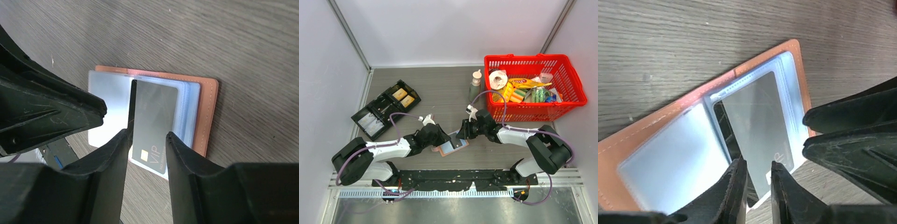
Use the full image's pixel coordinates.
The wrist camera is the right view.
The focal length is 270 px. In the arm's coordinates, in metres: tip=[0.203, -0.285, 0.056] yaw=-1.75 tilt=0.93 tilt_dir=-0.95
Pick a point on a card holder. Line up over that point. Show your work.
Card holder: pixel (607, 164)
Spot straight below the gripper: (720, 152)
Error right in the picture ≈ -0.063 m
Error up in the picture ≈ 0.007 m, after correcting for the viewing angle (in raw pixels, the point is below the landing spot)
Picture right, in the arm's axes = (cos(yaw), sin(yaw)) = (cos(-1.75), sin(-1.75)) = (-0.178, -0.984)
Picture up, in the arm's axes = (-sin(yaw), cos(yaw)) = (0.984, -0.178)
Move = error right × picture right + error up × picture up = -0.063 × (-0.178, -0.984) + 0.007 × (0.984, -0.178) = (0.018, 0.061) m
Target = tip + move = (0.203, -0.285) + (0.018, 0.061) = (0.221, -0.224) m
Distance to move = √(0.018² + 0.061²) = 0.064 m
Already lined up (within 0.02 m)? 0.064 ≥ 0.02, so no
